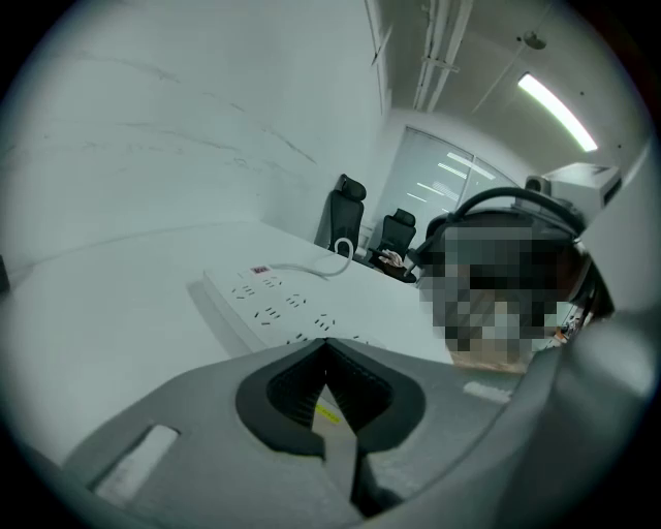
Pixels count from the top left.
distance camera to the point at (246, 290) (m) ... 0.162
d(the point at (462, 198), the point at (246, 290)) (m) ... 2.802
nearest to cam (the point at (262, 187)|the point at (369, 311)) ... point at (369, 311)
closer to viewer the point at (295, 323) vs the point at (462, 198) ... point at (295, 323)
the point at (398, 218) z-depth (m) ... 1.982
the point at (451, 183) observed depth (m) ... 1.785
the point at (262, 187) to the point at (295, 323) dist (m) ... 0.505
